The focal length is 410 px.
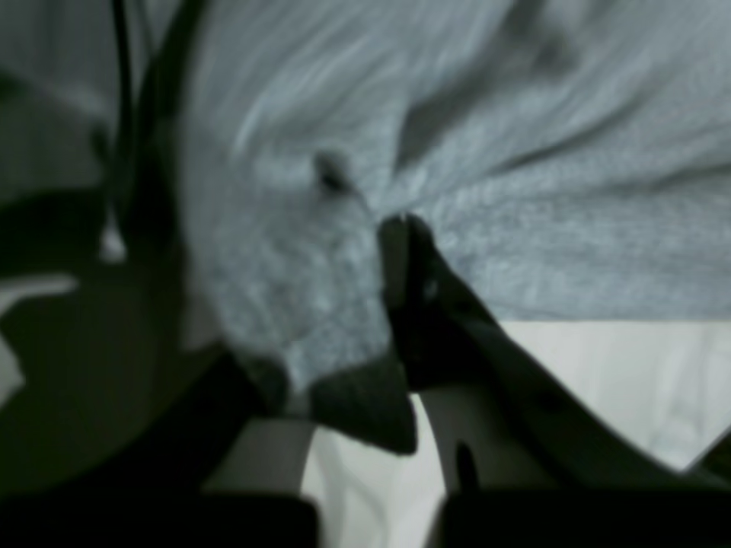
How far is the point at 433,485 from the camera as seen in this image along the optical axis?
0.224 m

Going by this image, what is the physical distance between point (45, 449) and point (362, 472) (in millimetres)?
125

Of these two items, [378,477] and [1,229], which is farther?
[378,477]

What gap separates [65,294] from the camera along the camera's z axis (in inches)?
4.49

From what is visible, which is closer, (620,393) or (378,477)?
(378,477)

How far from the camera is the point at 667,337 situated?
1.051ft

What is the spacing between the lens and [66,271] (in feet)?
0.366

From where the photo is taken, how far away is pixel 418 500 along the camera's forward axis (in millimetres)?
219

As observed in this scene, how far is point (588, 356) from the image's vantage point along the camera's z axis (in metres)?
0.272

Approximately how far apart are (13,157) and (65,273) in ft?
0.101

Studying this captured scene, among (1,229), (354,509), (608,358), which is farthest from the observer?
(608,358)

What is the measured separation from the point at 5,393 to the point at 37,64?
86 millimetres

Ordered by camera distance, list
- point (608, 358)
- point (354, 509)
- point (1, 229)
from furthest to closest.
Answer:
point (608, 358), point (354, 509), point (1, 229)

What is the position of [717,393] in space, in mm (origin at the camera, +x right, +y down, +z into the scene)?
(353, 120, 401)

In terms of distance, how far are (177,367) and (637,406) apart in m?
0.347

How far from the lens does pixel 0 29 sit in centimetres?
9.5

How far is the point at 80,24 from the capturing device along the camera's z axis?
0.099 m

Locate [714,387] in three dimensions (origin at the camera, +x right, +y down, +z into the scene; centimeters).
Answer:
(34.3, 11.2, 39.4)

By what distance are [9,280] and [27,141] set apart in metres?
0.036

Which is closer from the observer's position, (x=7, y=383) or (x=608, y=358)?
(x=7, y=383)

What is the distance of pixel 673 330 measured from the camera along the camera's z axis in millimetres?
323

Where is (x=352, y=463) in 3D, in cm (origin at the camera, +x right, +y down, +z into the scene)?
(-0.6, 8.7, 19.0)
